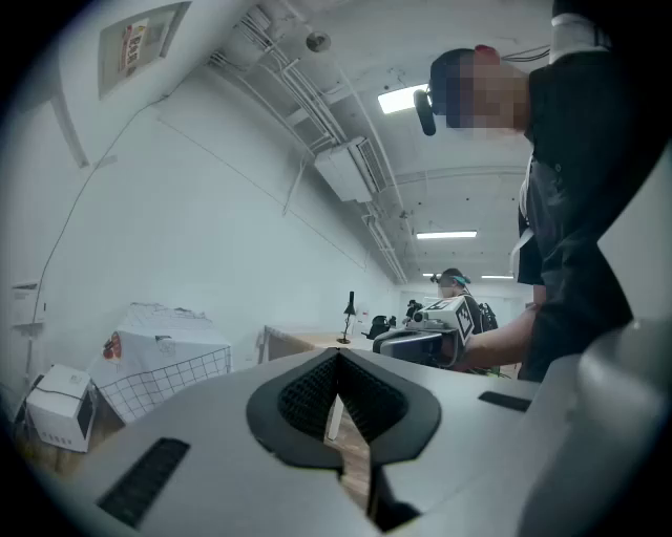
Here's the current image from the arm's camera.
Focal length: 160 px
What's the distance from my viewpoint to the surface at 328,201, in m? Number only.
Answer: 2.618
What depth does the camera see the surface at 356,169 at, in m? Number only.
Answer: 1.926
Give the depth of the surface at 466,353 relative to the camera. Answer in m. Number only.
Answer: 0.214
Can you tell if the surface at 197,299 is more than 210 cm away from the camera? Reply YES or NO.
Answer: NO
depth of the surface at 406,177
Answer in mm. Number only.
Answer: 2501
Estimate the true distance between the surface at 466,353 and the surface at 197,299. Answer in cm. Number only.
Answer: 164.1
